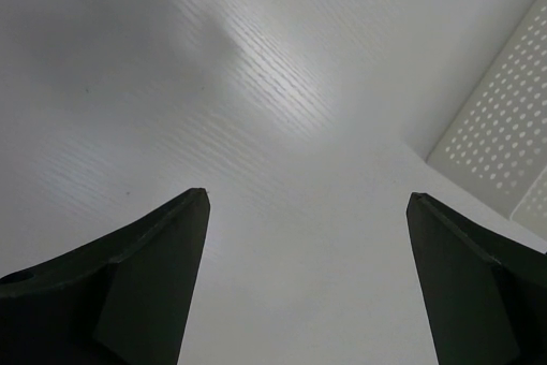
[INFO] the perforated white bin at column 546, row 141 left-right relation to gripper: right
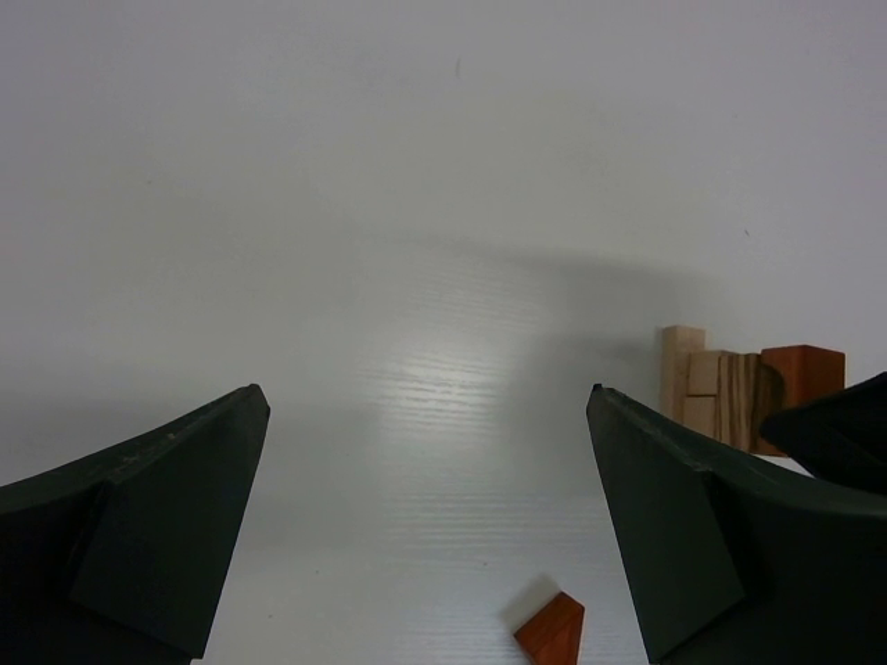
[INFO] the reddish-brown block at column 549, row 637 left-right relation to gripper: right
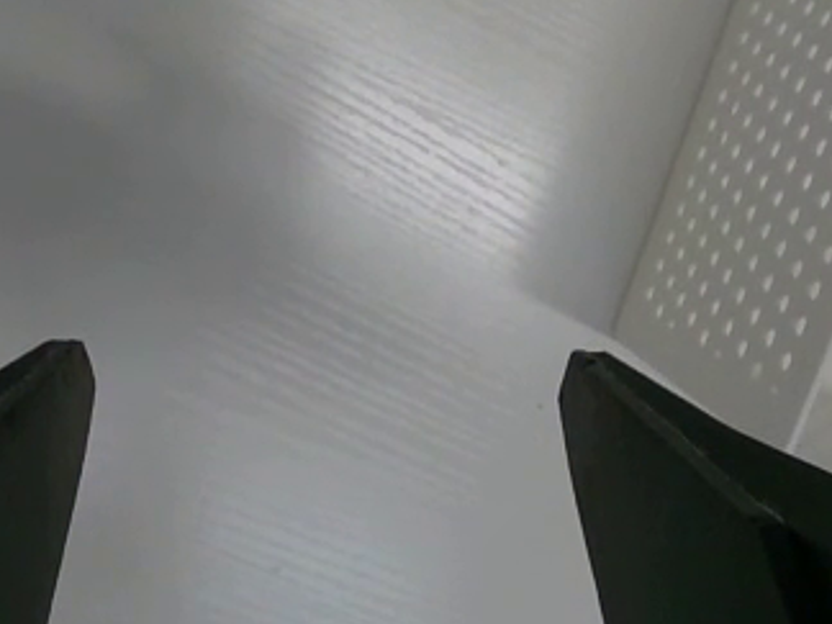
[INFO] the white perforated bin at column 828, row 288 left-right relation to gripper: right
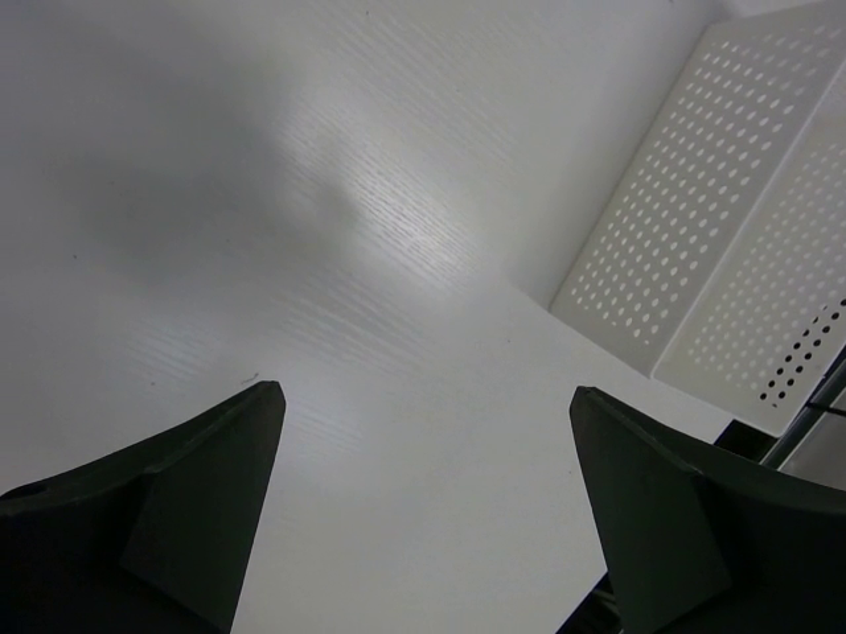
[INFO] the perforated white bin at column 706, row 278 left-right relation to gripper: right
